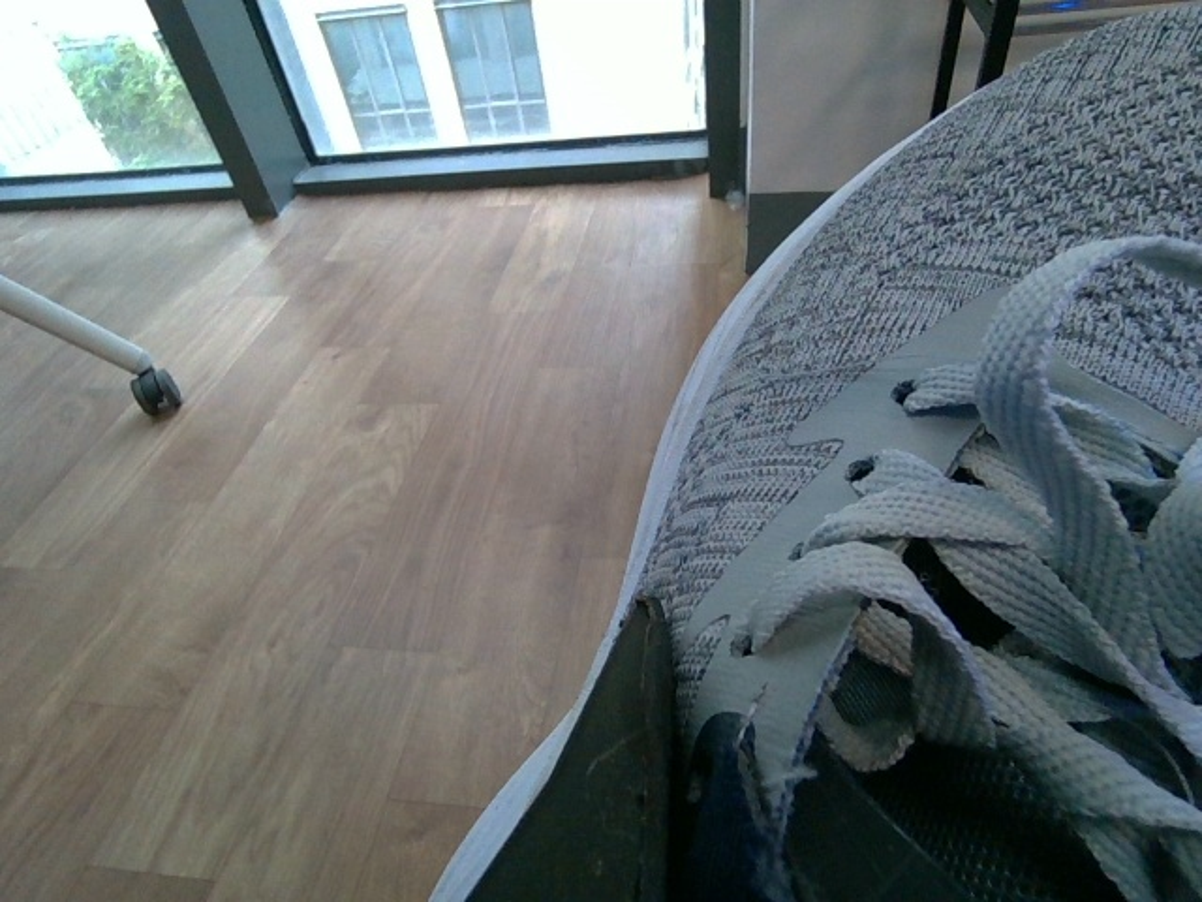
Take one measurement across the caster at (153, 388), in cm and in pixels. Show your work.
Actual span ≈ 5.8 cm
Endpoints: (145, 371), (165, 411)
Span in pixels = √((165 - 145)² + (411 - 371)²) = 45 px
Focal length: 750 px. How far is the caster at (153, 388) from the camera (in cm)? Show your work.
Distance from the camera = focal length · actual span / span in pixels = 750 · 5.8 / 45 = 96.7 cm
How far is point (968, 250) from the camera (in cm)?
11.3
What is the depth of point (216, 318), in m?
1.166
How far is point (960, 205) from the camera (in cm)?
11.9
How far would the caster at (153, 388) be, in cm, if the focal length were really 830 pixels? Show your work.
Distance from the camera = focal length · actual span / span in pixels = 830 · 5.8 / 45 = 107.0 cm
